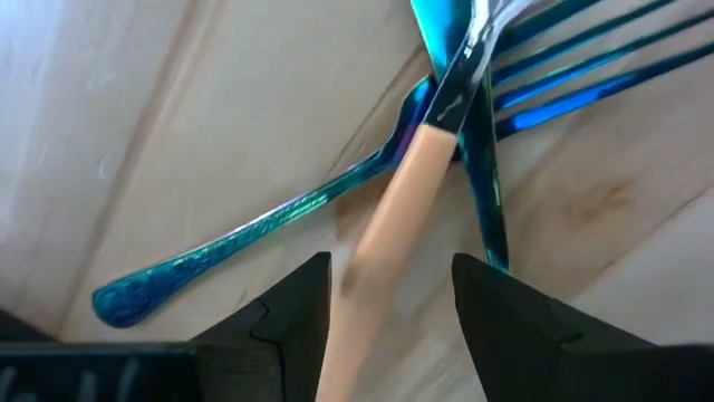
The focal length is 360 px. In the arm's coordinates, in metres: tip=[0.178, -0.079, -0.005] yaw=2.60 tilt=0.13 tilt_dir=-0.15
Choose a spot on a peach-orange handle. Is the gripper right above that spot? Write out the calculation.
Peach-orange handle: at (380, 257)
Going straight down, the gripper lands at: (393, 267)
Error right in the picture ≈ -0.004 m
Error up in the picture ≈ 0.006 m
Picture right, in the arm's axes = (cos(yaw), sin(yaw)) = (cos(2.60), sin(2.60)) = (-0.857, 0.516)
Picture up, in the arm's axes = (-sin(yaw), cos(yaw)) = (-0.516, -0.857)
Move = error right · picture right + error up · picture up = -0.004 · (-0.857, 0.516) + 0.006 · (-0.516, -0.857) = (0.000, -0.007) m
Goal = tip + move = (0.178, -0.079) + (0.000, -0.007) = (0.178, -0.086) m
Distance to move = √(0.000² + (-0.007)²) = 0.007 m
Lined up (within 0.02 m)? 0.007 < 0.02, so yes
